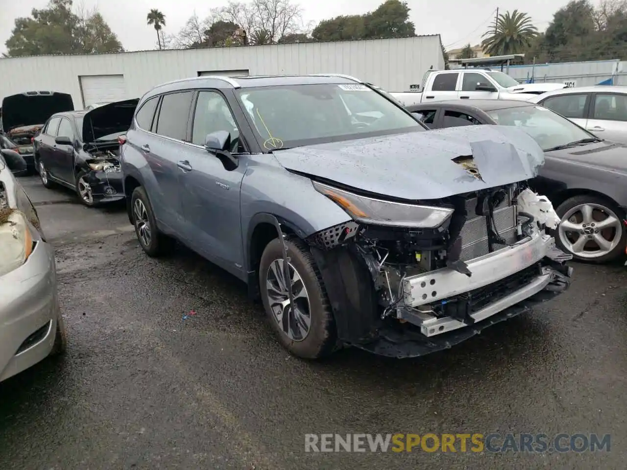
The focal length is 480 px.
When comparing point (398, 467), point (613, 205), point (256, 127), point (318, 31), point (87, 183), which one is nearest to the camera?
point (398, 467)

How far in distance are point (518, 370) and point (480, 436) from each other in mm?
720

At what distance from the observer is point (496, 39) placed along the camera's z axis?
5972 cm

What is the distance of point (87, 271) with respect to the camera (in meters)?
5.33

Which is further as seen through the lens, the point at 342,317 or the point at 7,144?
the point at 7,144

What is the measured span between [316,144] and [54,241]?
4722 millimetres

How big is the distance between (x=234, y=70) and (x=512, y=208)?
20764 millimetres

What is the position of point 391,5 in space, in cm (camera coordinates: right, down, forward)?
(941, -2783, 5831)

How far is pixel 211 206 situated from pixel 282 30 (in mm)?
54369

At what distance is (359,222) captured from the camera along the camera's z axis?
2684 millimetres

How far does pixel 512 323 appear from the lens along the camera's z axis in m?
3.63

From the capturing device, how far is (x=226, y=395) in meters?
2.97

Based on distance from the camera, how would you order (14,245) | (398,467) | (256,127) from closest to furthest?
(398,467) → (14,245) → (256,127)

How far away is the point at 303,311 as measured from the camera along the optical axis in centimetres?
312

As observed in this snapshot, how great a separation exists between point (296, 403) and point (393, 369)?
71 centimetres

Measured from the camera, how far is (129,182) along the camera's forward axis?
5.57 m

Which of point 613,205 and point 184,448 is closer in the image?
point 184,448

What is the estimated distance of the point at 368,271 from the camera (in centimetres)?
278

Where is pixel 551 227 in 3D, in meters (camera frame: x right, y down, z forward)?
(1.71, -0.05, 3.46)

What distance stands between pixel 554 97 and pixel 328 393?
758 cm

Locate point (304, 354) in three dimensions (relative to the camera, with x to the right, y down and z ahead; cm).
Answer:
(-6, 79, 319)

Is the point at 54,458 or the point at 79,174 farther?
the point at 79,174

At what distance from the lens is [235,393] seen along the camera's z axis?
2.99 meters
